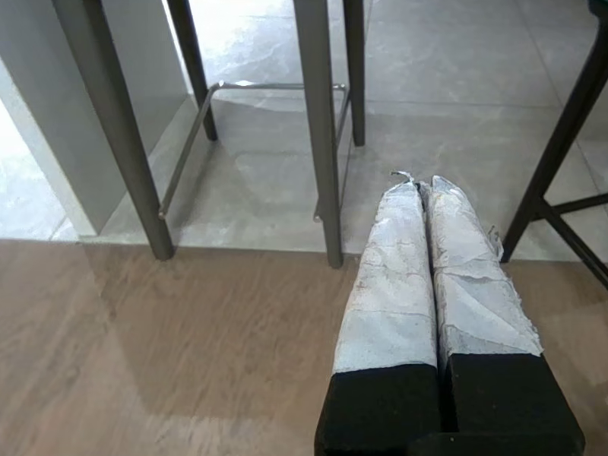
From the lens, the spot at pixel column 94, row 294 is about 40.2 in away.
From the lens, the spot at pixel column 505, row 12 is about 72.7 in away.
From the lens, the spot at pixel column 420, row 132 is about 52.2 in away.
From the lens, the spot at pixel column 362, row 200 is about 45.2 in away.
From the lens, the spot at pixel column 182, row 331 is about 37.0 in away.
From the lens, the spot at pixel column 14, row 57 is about 34.7 in away.
